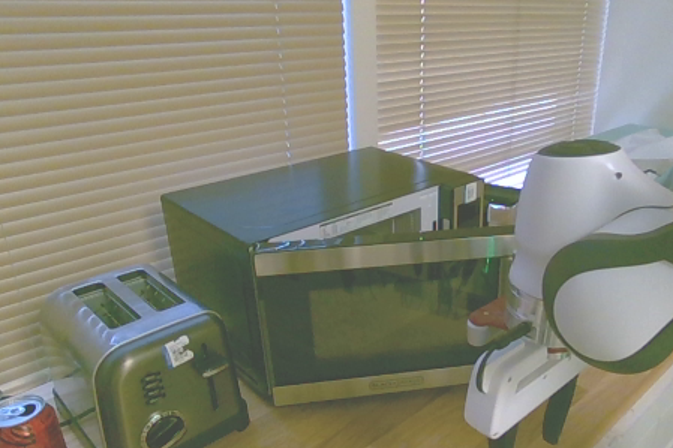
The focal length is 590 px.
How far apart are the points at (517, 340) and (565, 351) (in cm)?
5.5
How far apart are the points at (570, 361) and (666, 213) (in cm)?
20.3
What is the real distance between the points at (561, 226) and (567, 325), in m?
0.11
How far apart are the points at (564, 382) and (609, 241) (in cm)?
25.2
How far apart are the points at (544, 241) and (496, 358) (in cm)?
10.9
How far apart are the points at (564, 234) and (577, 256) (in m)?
0.09
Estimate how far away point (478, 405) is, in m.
0.53
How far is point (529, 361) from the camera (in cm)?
53.0
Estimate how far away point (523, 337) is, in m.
0.54
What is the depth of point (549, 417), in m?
0.66
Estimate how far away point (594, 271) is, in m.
0.39
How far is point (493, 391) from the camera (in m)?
0.51
